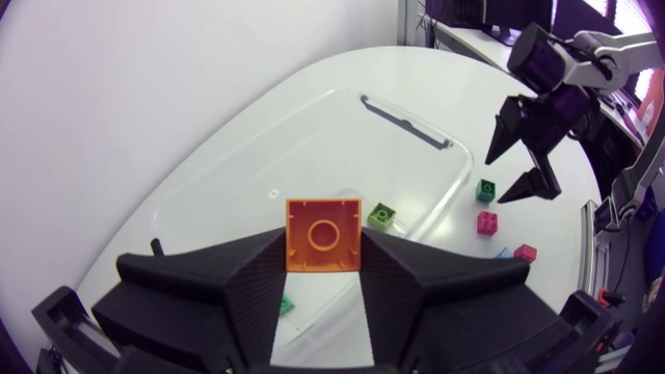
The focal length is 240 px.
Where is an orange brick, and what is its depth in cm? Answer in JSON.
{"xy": [323, 234], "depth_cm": 9.6}
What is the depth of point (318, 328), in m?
0.123
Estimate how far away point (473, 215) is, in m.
0.330
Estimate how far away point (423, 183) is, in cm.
38.5
